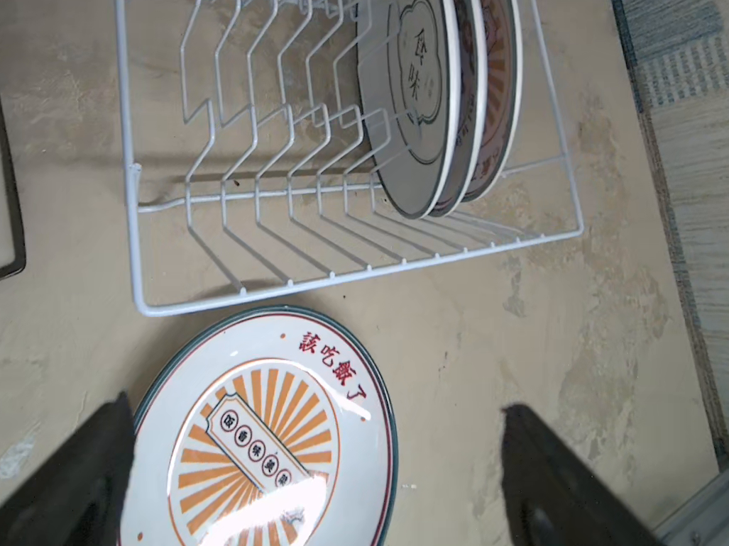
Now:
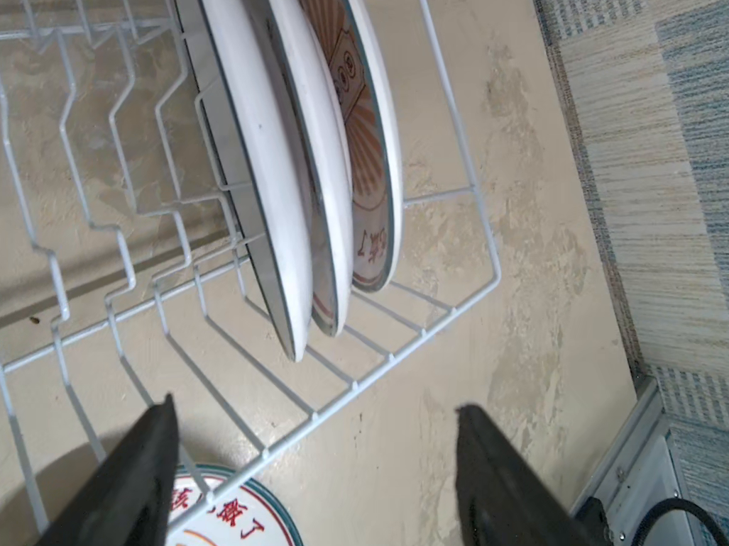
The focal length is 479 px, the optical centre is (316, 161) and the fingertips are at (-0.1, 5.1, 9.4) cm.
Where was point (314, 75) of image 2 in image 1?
[480, 22]
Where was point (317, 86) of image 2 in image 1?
[481, 30]
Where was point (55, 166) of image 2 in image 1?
[261, 89]
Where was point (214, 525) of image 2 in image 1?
[329, 377]
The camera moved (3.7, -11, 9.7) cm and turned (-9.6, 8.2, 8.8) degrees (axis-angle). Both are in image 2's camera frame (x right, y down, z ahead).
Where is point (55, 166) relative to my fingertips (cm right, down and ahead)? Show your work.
In image 1: (261, 89)
Lens distortion: small
With the camera's turn undone = (261, 89) rotated by (9.6, -8.2, -8.8) degrees = (169, 16)
Parallax in y = 16 - 166 = -150 px
Pixels from centre = 16 - 161 = -145 px
Depth = (focal length · move down - pixels from centre · move ahead) / parallax = (479 · (-11) - (-145) · 9.7) / (-150) = (-5269 - (-1406.5)) / (-150) = -3862.5 / (-150) = 25.8 cm
Right of the camera = (x - centre x) · depth / focal length = (55 - 316) · 25.8 / 479 = -14.1 cm
Down from the camera = (y - centre y) · depth / focal length = (166 - 161) · 25.8 / 479 = 0.3 cm
Offset = (right, down, depth) - fingertips = (-14.1, 0.3, 25.8) - (-0.1, 5.1, 9.4) = (-14.0, -4.8, 16.4) cm
Between the fingers? no
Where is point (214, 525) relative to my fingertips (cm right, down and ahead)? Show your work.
In image 1: (329, 377)
Lens distortion: small
With the camera's turn undone = (329, 377) rotated by (9.6, -8.2, -8.8) degrees = (287, 288)
Parallax in y = 288 - 525 = -237 px
Pixels from centre = 288 - 161 = 127 px
Depth = (focal length · move down - pixels from centre · move ahead) / parallax = (479 · (-11) - 127 · 9.7) / (-237) = (-5269 - 1231.9) / (-237) = -6500.9 / (-237) = 27.4 cm
Right of the camera ≈ -5.8 cm
Down from the camera ≈ 19.6 cm
Offset = (right, down, depth) - fingertips = (-5.8, 19.6, 27.4) - (-0.1, 5.1, 9.4) = (-5.7, 14.5, 18.0) cm
Between the fingers? no
